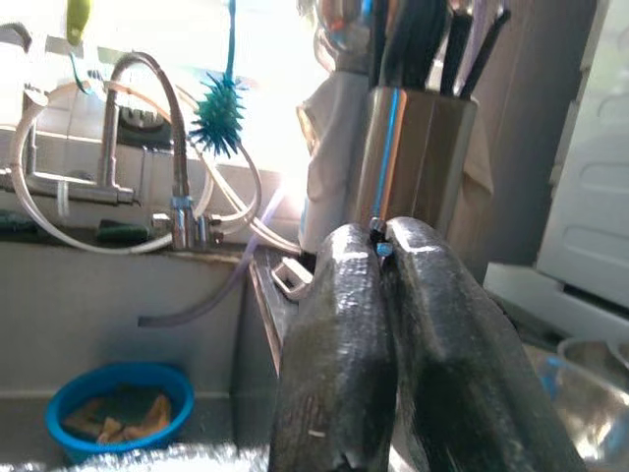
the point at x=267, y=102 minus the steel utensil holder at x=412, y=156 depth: 23 cm
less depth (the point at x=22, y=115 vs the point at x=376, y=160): The point at x=376, y=160
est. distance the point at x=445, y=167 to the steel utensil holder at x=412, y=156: 4 cm
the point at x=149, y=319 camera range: 54 cm
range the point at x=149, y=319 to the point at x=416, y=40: 47 cm
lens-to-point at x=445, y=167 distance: 39 cm
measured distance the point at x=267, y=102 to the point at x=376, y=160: 29 cm
